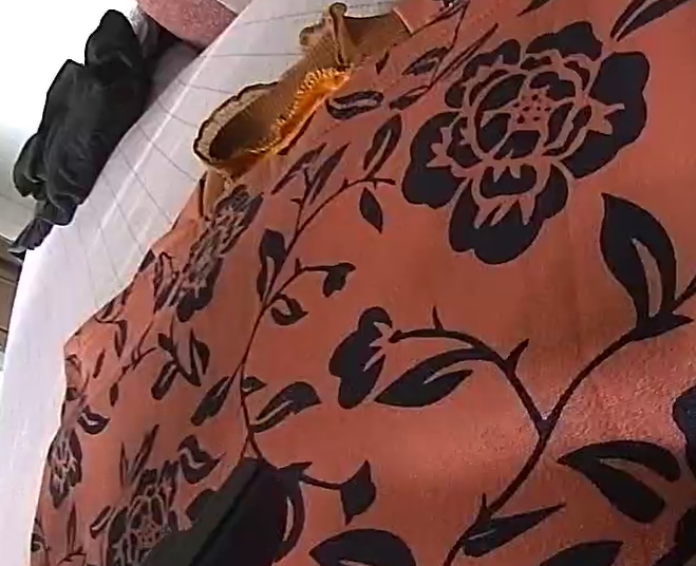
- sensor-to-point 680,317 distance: 10.7 cm
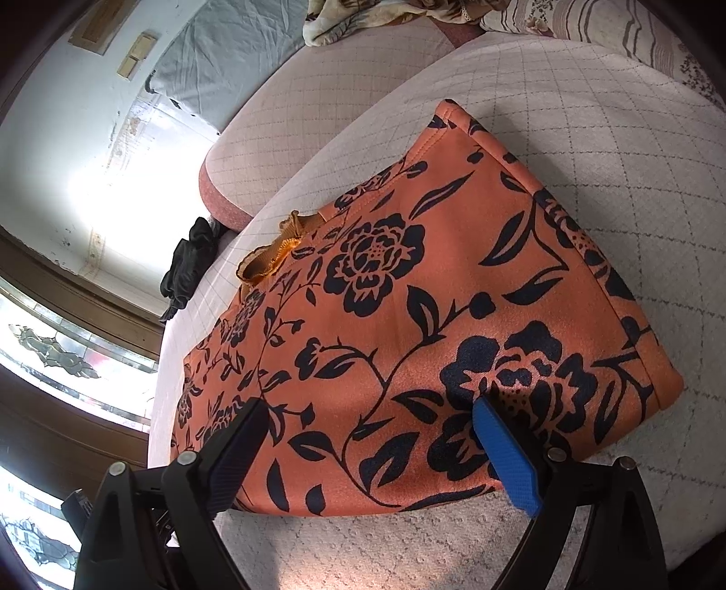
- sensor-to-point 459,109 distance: 15.9 cm
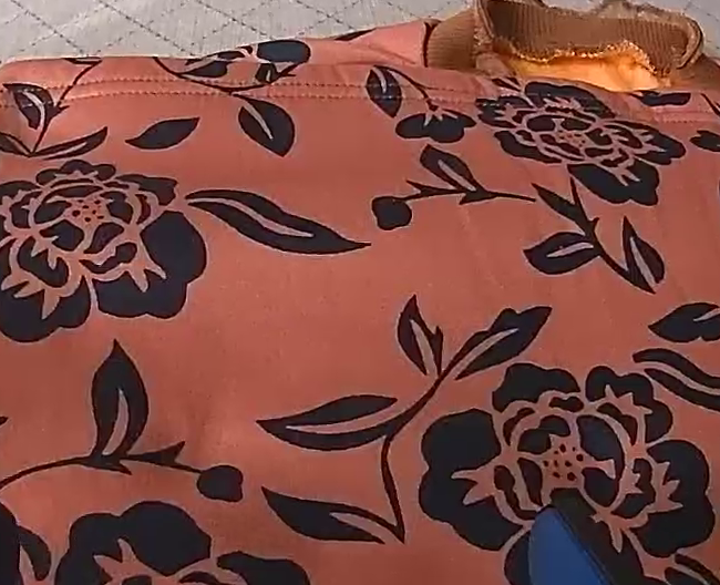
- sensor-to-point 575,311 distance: 18.6 cm
